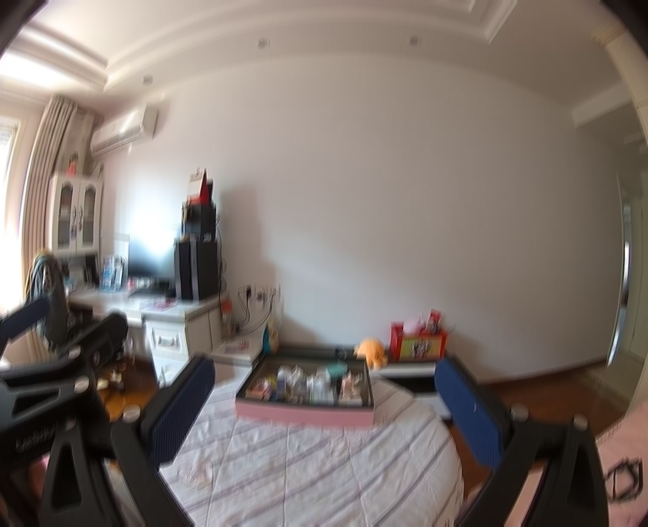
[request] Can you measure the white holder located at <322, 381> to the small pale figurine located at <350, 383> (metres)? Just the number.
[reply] 0.06
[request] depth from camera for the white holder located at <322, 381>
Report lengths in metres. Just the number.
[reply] 0.55
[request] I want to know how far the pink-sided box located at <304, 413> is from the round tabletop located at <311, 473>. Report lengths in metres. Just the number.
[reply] 0.14
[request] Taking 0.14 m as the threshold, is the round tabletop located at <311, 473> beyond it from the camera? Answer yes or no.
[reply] Yes
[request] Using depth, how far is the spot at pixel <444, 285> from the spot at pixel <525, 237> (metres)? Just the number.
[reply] 0.82
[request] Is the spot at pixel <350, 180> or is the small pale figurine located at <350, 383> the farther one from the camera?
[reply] spot at pixel <350, 180>
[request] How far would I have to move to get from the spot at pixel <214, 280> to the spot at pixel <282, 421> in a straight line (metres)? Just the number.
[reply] 1.32
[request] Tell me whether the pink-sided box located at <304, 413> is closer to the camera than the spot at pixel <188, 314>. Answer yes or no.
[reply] Yes
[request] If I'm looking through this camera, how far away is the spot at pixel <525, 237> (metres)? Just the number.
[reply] 1.58
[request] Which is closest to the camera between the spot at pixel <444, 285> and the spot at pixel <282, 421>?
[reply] spot at pixel <282, 421>
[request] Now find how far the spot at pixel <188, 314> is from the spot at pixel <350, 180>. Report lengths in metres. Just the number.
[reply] 1.26
